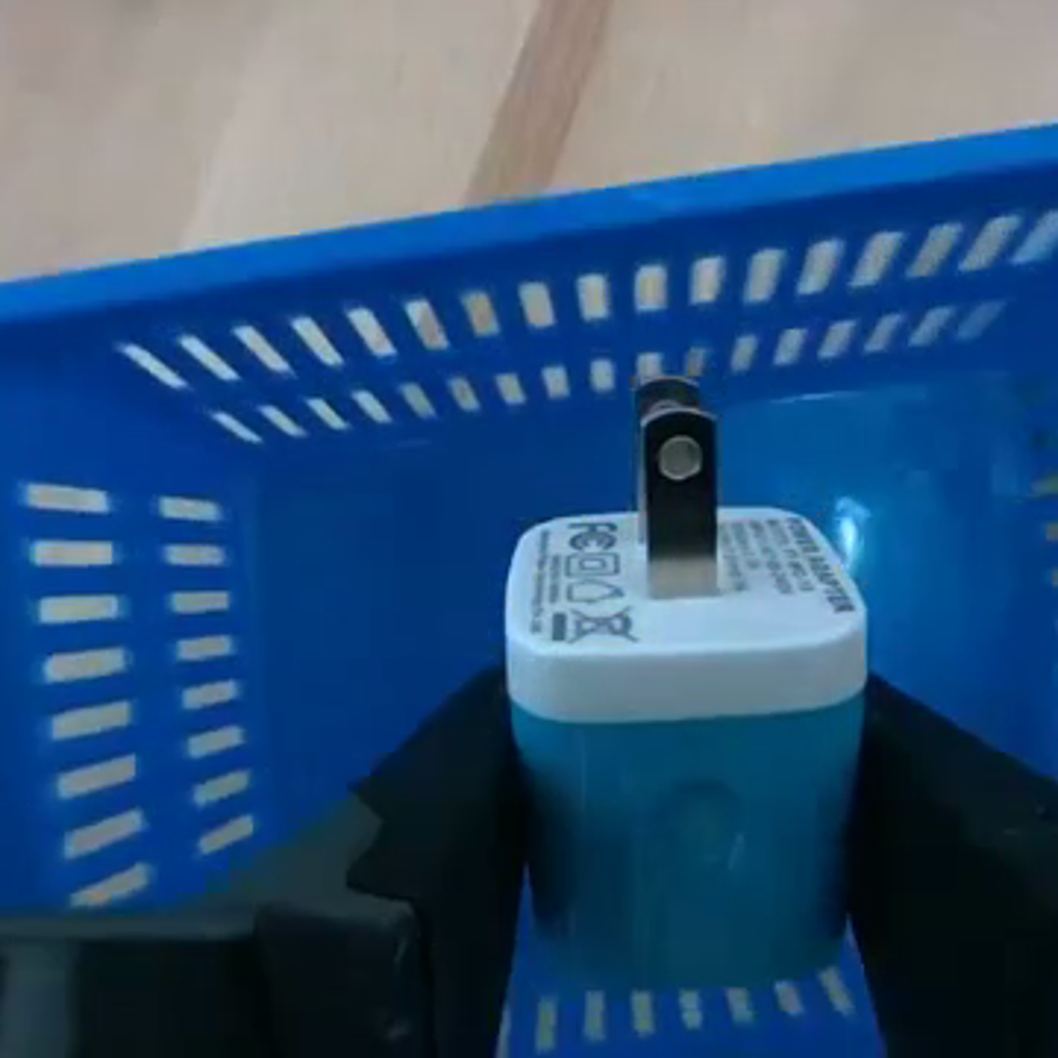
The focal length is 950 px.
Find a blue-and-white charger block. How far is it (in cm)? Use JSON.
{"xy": [683, 695], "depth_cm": 7.9}
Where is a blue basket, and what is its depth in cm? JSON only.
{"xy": [251, 439], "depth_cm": 14.9}
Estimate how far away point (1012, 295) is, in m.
0.132
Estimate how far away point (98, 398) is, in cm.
12.4
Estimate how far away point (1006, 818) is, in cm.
7.0
